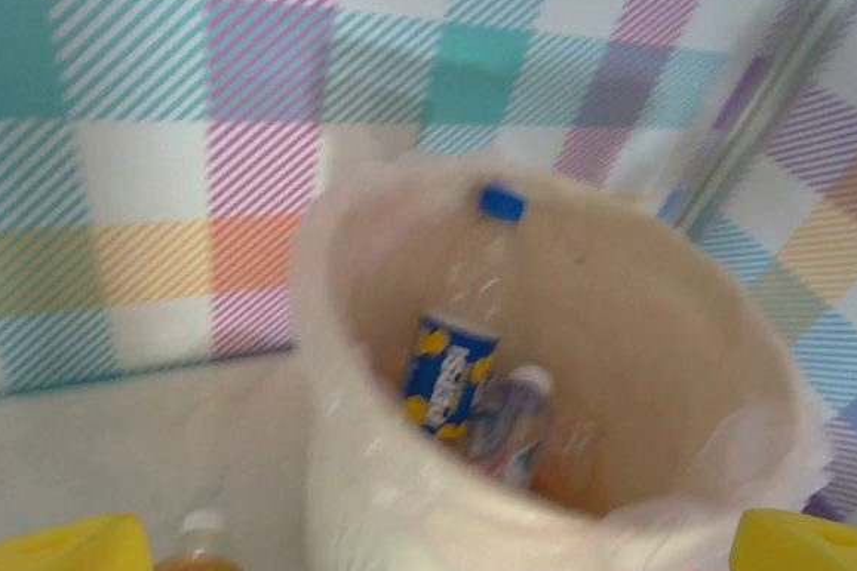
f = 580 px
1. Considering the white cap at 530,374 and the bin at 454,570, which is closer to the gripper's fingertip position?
the bin
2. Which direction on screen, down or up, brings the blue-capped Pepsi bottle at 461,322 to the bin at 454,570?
down
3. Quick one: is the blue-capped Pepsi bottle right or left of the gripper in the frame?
right
